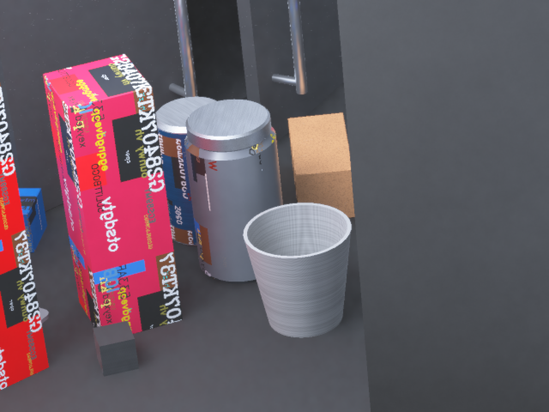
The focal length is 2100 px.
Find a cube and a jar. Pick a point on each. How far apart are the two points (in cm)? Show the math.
Cube: at (116, 348), depth: about 171.4 cm
Jar: at (230, 182), depth: about 177.4 cm
Gap in the image plane: about 16.4 cm
Depth gap = 177.4 - 171.4 = 6.0 cm
Straight-line distance = sqrt(gap in the image plane^2 + depth gap^2) = sqrt(16.4^2 + 6.0^2) = 17.5 cm
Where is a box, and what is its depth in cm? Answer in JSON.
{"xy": [322, 161], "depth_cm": 190.4}
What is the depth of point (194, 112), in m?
1.80
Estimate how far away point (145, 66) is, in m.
1.99
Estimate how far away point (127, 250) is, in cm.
173.7
